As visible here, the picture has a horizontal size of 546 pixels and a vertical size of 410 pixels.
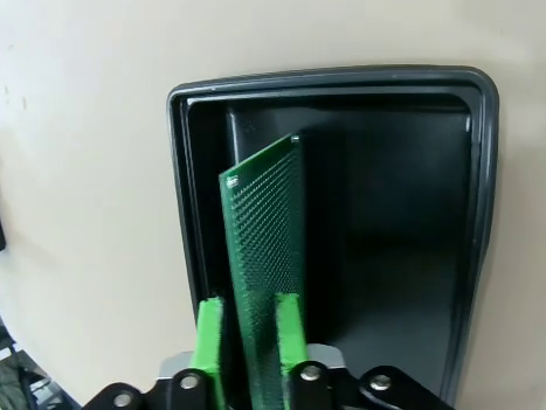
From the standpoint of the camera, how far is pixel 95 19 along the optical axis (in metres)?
0.258

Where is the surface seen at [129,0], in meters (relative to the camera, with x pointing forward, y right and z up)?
(0.233, -0.089, 0.128)

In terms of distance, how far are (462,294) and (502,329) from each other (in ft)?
0.124

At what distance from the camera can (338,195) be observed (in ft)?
0.590

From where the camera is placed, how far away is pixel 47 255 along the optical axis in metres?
0.406

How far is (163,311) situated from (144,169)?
0.103 m

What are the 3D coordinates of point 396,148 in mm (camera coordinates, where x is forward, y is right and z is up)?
(159, 48, 22)

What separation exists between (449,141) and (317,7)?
0.256 feet

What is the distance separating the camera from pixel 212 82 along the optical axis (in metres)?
0.170

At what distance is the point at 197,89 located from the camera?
17.5 centimetres

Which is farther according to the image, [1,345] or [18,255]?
[1,345]

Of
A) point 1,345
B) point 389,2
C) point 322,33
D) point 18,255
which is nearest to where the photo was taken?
point 389,2

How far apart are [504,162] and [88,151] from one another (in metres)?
0.278

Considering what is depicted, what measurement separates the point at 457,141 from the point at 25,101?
384 millimetres

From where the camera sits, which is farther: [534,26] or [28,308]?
[28,308]

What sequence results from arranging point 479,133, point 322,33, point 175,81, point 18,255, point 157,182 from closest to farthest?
point 479,133
point 322,33
point 175,81
point 157,182
point 18,255

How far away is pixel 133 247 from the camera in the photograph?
0.960 feet

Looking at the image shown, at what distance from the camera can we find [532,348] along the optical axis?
14.3 cm

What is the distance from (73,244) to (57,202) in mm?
41

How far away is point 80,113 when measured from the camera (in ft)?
0.970

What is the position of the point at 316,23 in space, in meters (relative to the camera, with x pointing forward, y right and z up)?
(0.167, 0.018, 0.077)

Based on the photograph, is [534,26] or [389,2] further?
[389,2]

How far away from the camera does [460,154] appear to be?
14.4 cm
